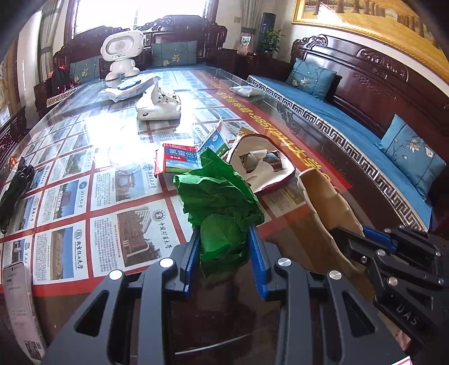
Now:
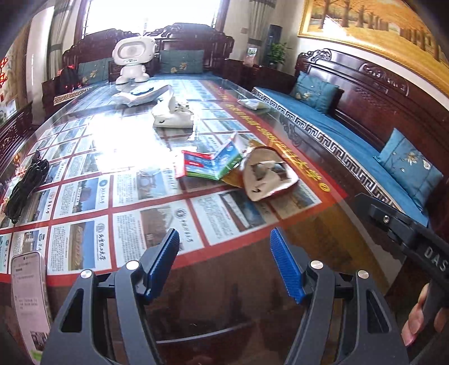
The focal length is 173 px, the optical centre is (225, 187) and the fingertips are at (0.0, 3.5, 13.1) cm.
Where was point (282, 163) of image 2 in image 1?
[276, 152]
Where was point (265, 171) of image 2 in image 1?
[256, 161]
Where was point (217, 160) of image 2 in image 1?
[202, 152]
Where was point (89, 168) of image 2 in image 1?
[70, 171]
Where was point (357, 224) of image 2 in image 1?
[361, 218]
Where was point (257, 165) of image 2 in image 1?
[247, 155]
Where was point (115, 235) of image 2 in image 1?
[92, 242]
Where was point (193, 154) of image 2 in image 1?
[175, 146]
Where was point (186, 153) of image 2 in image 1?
[167, 146]
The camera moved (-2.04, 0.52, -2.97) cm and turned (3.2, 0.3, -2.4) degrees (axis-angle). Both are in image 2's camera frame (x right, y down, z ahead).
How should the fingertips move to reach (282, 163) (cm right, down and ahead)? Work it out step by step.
Match in image 1: (276, 152)
Lens distortion: small
With the camera's turn undone = (276, 152) rotated by (-3.2, -0.3, 2.4) degrees = (276, 164)
Disparity in x = 276 − 282 = -6 px, too small to triangulate
Estimated depth ≈ 28.5 cm
Right of the camera ≈ 9.8 cm
Down from the camera ≈ -4.1 cm
Offset = (right, down, depth) − fingertips = (9.8, -4.1, 28.5) − (0.0, 3.5, 13.1) = (9.8, -7.6, 15.4) cm
Between the fingers? no
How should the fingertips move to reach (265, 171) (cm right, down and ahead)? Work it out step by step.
Match in image 1: (256, 161)
Lens distortion: small
With the camera's turn undone = (256, 161) rotated by (-3.2, -0.3, 2.4) degrees = (256, 172)
Disparity in x = 256 − 265 = -9 px, too small to triangulate
Estimated depth ≈ 25.9 cm
Right of the camera ≈ 6.1 cm
Down from the camera ≈ -2.5 cm
Offset = (right, down, depth) − fingertips = (6.1, -2.5, 25.9) − (0.0, 3.5, 13.1) = (6.1, -6.0, 12.8) cm
Between the fingers? no
